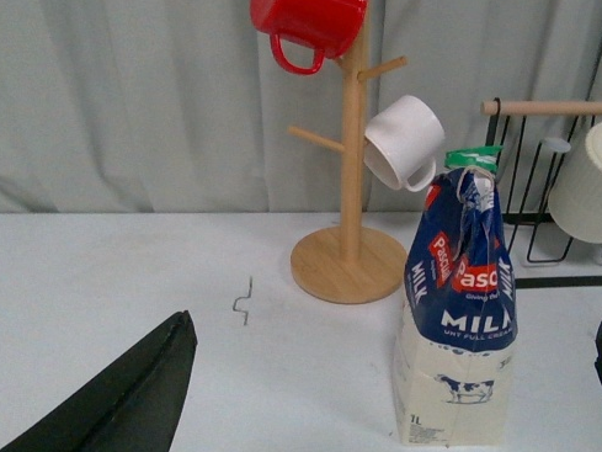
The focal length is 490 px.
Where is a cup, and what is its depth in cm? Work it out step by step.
Location: (404, 137)
Opposite edges: (375, 176), (435, 116)
Apparent size = √((435 - 375)² + (176 - 116)²) = 85 px
Actual size ≈ 8.0 cm
Depth = focal length · actual size / apparent size = 490 · 8.0 / 85 = 46.1 cm
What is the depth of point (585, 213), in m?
0.449
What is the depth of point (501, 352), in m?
0.289
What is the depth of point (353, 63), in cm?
40.2
